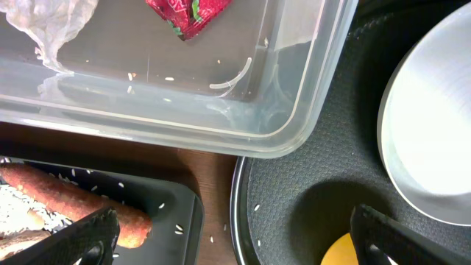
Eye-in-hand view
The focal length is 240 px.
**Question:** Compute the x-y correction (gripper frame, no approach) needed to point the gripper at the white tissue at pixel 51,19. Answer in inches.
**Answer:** left 4.8 in / up 2.8 in

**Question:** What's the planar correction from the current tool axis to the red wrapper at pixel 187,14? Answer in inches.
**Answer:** left 1.3 in / up 2.9 in

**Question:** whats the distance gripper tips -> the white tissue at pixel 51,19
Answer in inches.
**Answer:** 6.9 in

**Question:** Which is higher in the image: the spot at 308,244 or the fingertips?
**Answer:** the fingertips

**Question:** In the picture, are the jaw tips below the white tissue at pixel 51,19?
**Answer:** yes

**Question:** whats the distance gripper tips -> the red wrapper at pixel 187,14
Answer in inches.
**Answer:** 5.5 in

